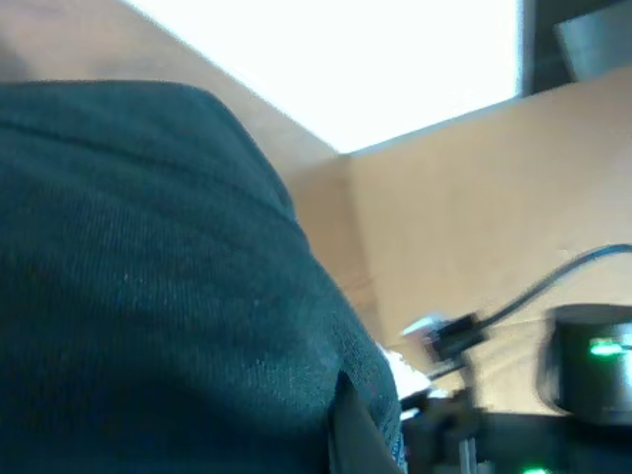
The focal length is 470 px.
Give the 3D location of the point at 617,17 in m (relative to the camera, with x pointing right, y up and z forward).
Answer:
(0.498, 0.363, 0.781)

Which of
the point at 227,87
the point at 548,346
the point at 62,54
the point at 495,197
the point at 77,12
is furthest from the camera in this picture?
the point at 495,197

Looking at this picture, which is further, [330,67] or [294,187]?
[294,187]

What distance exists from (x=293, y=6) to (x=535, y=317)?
674 mm

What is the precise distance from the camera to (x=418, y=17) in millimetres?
596

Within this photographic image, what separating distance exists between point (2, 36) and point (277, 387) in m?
0.35

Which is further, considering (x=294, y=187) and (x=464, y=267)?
(x=464, y=267)

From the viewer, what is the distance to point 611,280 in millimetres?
812

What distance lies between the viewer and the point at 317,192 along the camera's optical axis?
829 millimetres

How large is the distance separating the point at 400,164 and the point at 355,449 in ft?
3.09

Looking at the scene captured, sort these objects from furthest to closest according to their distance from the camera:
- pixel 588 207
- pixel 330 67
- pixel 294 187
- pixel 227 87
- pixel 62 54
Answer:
pixel 588 207 → pixel 294 187 → pixel 330 67 → pixel 227 87 → pixel 62 54

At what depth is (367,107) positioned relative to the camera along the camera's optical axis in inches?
32.45

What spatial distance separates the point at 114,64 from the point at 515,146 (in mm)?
723

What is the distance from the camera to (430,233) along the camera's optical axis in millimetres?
934

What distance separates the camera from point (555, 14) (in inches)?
26.76

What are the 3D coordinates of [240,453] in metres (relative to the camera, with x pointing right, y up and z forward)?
(-0.011, -0.030, 0.065)

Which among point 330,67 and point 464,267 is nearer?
point 330,67

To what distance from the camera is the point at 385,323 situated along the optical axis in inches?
37.79

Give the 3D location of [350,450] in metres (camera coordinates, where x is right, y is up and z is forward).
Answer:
(0.005, -0.029, 0.063)

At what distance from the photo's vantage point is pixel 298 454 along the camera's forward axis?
0.07m

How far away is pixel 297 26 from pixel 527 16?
334mm

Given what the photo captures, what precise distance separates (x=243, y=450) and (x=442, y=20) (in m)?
0.65

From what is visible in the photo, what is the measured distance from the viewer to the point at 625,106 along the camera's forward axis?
804 millimetres
